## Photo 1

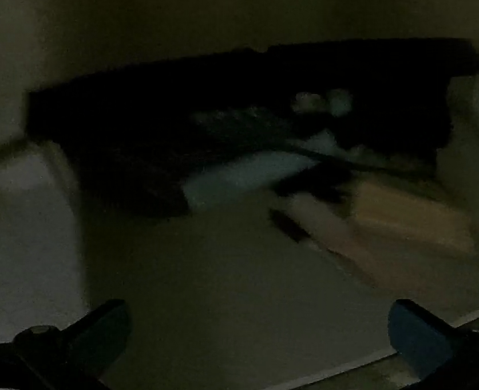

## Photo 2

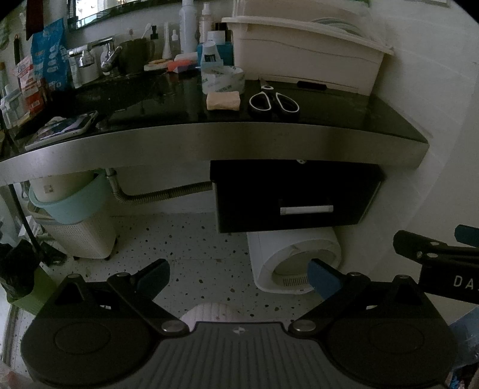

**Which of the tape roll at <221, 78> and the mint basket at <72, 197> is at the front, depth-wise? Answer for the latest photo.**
the tape roll

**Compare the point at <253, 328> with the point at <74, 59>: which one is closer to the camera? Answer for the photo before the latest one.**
the point at <74, 59>

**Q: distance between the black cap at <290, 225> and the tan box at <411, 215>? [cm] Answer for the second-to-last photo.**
about 12.6 centimetres

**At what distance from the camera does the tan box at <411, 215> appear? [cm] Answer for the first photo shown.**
about 41.0 centimetres

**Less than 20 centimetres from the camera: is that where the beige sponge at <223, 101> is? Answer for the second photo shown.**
nope

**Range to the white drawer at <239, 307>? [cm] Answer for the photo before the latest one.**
about 38.2 centimetres

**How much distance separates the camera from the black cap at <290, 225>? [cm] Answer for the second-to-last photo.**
about 42.9 centimetres

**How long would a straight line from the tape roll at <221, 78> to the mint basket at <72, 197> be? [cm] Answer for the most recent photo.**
about 58.6 centimetres

